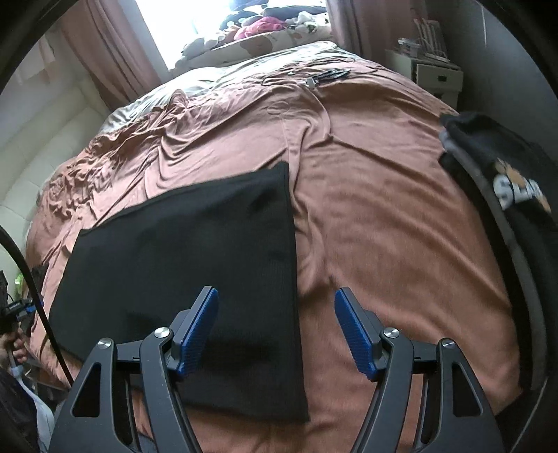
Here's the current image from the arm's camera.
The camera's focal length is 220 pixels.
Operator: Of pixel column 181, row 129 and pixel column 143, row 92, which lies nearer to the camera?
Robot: pixel column 181, row 129
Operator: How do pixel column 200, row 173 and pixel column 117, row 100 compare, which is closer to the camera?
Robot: pixel column 200, row 173
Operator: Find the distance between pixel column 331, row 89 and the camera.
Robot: approx. 44.2 cm
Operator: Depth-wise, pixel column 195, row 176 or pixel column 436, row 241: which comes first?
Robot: pixel column 436, row 241
